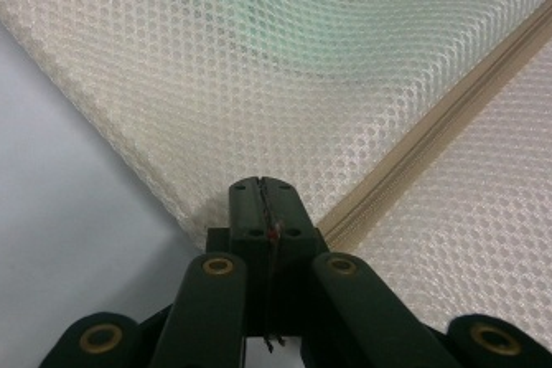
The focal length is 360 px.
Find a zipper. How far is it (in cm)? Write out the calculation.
Location: (445, 124)
Edge pixels: (435, 107), (460, 131)
Size in pixels = sqrt((460 - 435)^2 + (131 - 107)^2) = 35 px
Physical size ≈ 1.4 cm
Depth = focal length * physical size / size in pixels = 360 * 1.4 / 35 = 14.4 cm
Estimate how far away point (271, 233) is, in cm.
7.7
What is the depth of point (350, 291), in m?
0.064
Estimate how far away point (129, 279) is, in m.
0.103
